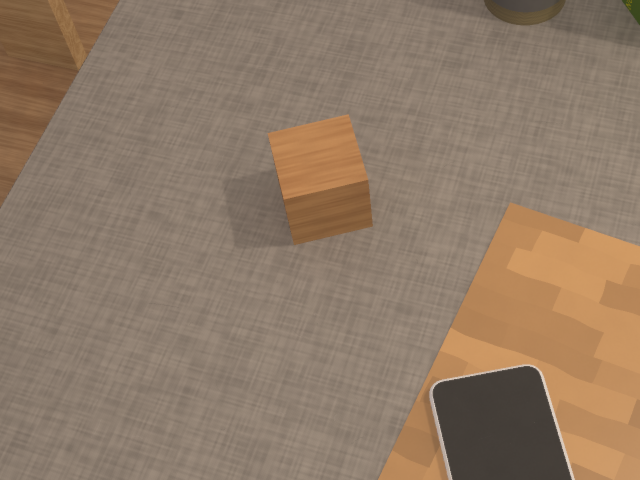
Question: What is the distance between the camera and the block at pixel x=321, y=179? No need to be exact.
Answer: 712 millimetres

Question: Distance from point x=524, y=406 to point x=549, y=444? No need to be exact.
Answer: 29 millimetres

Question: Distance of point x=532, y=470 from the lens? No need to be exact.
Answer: 641 millimetres

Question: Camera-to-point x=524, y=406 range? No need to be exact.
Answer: 663 millimetres

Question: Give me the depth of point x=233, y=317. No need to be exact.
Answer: 730 millimetres

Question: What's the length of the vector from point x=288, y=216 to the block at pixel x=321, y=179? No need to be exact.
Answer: 36 millimetres

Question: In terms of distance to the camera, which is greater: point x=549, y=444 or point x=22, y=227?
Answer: point x=22, y=227

